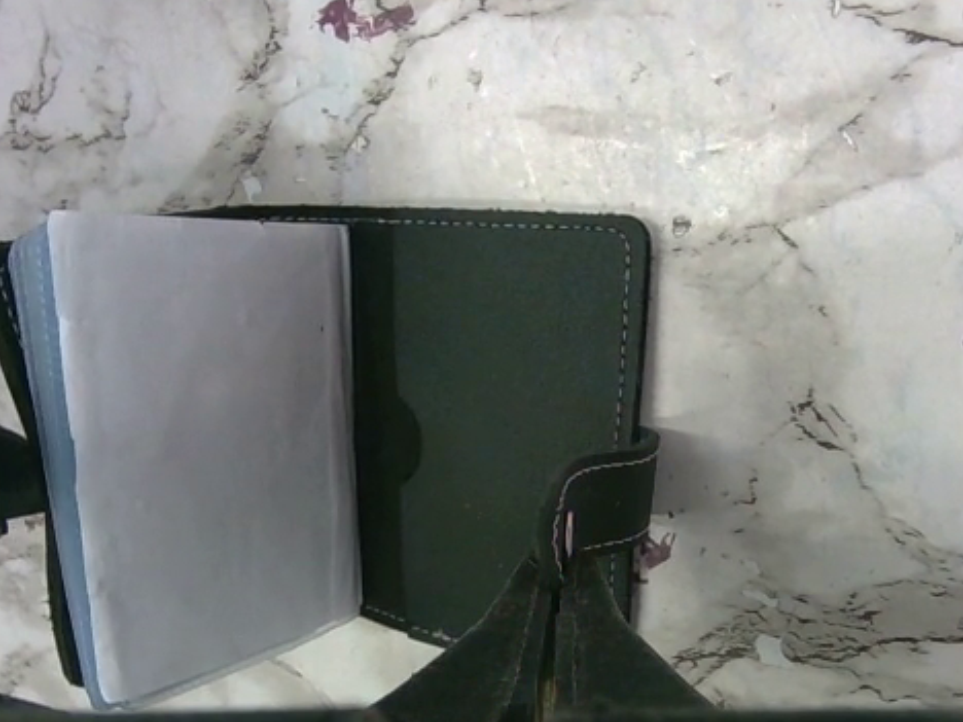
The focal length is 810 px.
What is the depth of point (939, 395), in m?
0.15
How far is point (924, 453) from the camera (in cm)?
15.0
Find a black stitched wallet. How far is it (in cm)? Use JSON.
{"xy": [498, 323], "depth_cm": 17.3}
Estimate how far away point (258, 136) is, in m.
0.19
